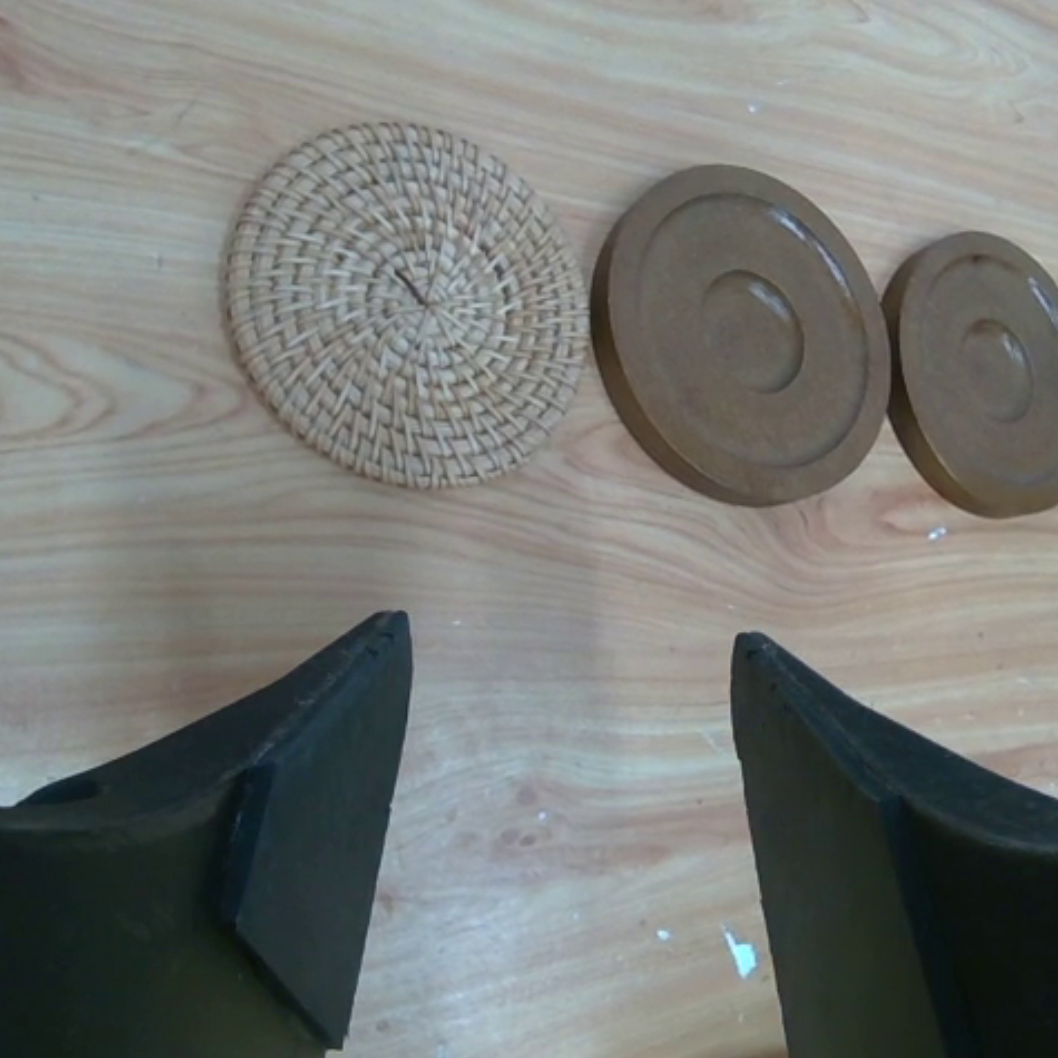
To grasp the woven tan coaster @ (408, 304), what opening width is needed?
9.6 cm.
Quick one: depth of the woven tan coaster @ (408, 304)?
22.9 cm.
